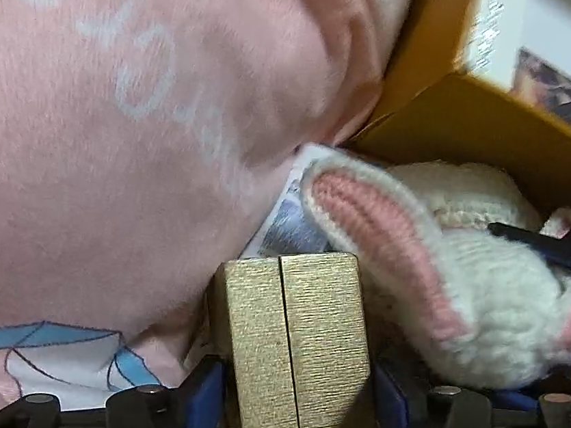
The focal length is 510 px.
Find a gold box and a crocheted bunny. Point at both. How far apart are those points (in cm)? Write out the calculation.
Gold box: at (289, 316), depth: about 14.1 cm
Crocheted bunny: at (475, 301), depth: about 13.7 cm
Offset in the image plane: about 5.2 cm
Depth offset = 14.1 - 13.7 = 0.4 cm
Straight-line distance = sqrt(offset in the image plane^2 + depth offset^2) = sqrt(5.2^2 + 0.4^2) = 5.2 cm
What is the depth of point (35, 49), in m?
0.085
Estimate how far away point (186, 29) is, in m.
0.109
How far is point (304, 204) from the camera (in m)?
0.155
